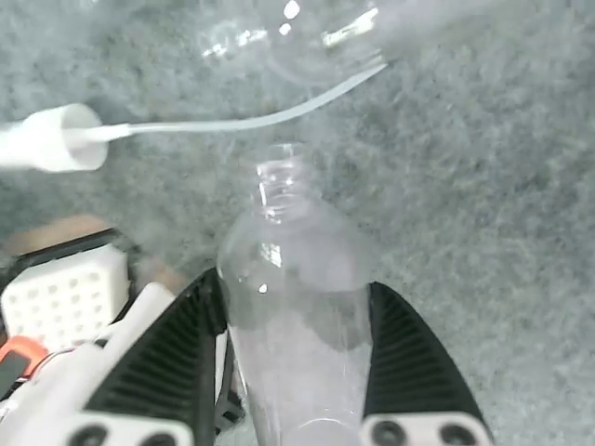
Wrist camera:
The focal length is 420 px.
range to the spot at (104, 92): 15.4 cm
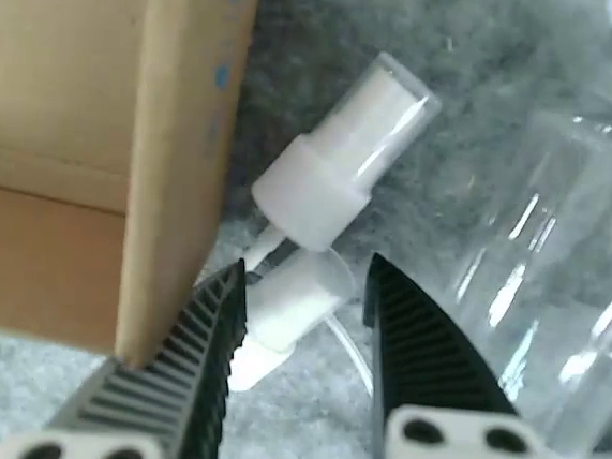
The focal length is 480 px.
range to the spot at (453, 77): 11.5 cm
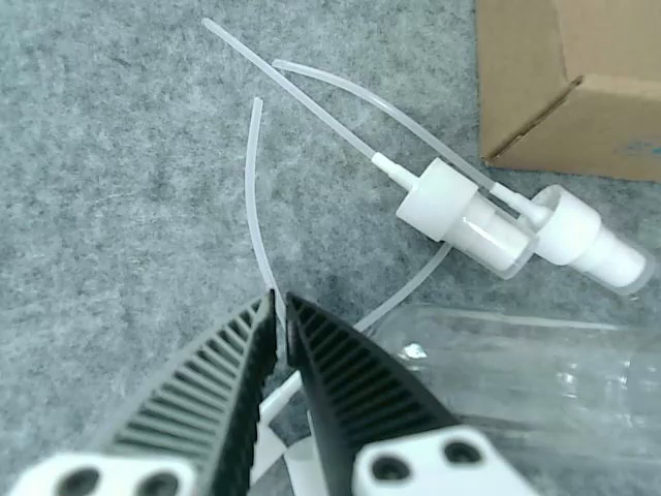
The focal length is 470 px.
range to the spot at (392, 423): 8.7 cm
